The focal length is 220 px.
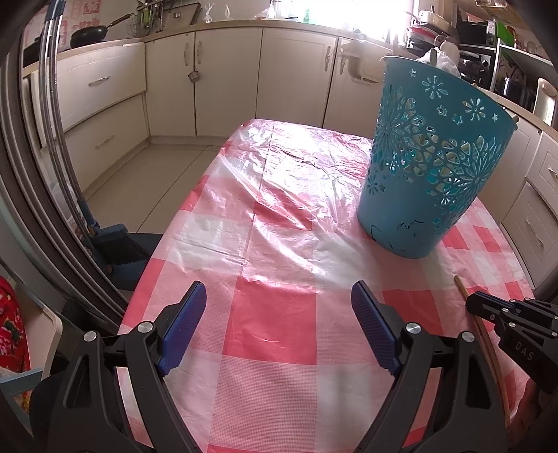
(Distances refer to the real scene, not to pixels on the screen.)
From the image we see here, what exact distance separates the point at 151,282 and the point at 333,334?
0.126 metres

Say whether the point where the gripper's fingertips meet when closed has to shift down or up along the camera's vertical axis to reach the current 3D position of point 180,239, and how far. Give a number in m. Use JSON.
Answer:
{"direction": "up", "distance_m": 0.024}

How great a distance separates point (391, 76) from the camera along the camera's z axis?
113mm

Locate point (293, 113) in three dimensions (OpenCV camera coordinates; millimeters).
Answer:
(86, -602, 1028)

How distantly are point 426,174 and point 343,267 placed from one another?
9.5cm

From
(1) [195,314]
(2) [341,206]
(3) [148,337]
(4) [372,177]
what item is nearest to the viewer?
(3) [148,337]

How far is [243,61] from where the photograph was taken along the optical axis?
84.5cm

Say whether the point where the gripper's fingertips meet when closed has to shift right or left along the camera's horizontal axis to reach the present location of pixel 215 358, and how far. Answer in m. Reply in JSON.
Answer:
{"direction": "left", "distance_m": 0.035}

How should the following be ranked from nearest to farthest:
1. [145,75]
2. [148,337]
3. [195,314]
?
1. [148,337]
2. [195,314]
3. [145,75]

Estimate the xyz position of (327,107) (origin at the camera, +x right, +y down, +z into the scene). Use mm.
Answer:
(259, -621, 971)

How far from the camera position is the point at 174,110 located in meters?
1.051

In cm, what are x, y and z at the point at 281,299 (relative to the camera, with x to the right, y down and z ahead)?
(0.3, 4.8, 13.6)

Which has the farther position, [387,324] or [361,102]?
[361,102]

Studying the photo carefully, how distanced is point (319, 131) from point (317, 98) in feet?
2.486

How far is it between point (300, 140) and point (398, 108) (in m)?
0.226

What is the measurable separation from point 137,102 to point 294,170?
50.49 inches

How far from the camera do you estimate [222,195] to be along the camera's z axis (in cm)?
20.5

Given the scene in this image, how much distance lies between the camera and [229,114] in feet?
3.490

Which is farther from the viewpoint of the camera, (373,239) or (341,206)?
(341,206)

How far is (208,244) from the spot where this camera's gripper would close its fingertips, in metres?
0.064

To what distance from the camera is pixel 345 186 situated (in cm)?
24.8

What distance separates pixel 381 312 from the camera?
0.261 feet

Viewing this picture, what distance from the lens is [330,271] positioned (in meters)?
0.156

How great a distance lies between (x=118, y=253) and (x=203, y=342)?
1.597ft

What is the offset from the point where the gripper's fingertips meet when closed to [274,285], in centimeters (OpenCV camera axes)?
(-0.2, 0.6, 1.2)

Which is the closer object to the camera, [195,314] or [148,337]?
[148,337]

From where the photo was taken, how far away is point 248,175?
0.237 metres
